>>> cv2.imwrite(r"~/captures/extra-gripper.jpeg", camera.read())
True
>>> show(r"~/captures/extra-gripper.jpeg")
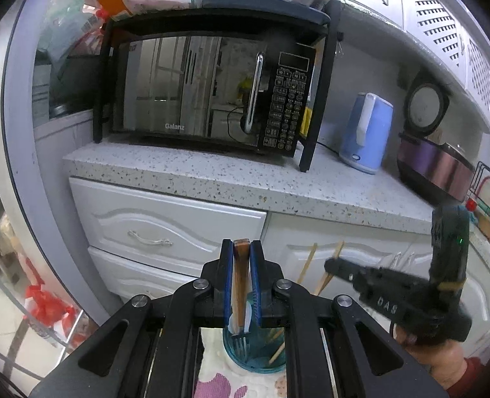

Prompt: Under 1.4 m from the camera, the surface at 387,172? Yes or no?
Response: Yes.

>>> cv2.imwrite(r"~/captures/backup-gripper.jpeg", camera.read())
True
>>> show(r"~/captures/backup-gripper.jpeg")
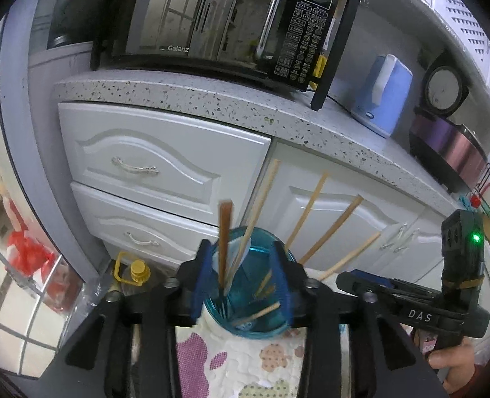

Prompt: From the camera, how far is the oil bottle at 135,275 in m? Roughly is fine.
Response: 0.43

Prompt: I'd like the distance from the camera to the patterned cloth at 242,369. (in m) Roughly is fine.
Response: 0.21

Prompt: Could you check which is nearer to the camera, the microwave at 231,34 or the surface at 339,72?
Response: microwave at 231,34

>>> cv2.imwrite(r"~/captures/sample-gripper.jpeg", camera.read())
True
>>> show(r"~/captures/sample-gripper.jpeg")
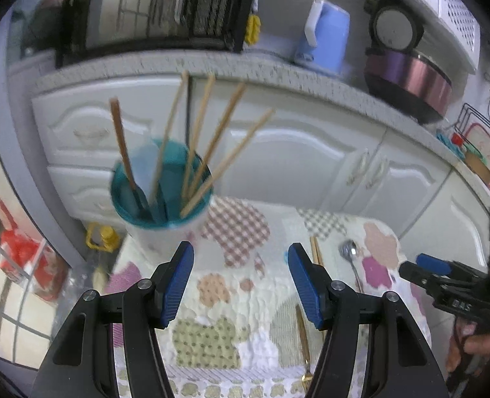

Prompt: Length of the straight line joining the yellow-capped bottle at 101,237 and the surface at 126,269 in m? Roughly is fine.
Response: 0.29

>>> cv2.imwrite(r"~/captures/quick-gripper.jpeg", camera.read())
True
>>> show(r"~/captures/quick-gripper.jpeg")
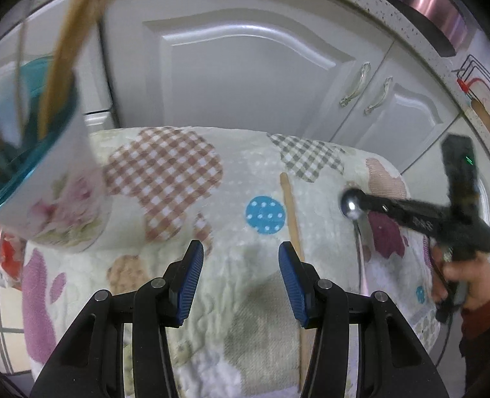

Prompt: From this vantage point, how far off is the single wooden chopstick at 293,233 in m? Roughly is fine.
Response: 0.19

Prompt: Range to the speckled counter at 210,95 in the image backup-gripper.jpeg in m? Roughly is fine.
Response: 0.24

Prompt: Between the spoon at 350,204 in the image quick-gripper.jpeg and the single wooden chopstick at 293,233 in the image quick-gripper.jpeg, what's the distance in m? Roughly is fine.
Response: 0.09

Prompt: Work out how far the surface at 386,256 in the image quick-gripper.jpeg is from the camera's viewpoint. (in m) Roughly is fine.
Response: 0.20

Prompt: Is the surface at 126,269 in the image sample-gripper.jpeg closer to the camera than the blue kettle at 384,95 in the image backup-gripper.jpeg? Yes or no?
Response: Yes.

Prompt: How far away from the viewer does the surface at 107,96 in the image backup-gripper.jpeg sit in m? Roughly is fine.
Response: 0.24

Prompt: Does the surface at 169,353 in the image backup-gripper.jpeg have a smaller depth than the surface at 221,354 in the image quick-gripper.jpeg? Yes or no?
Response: Yes.

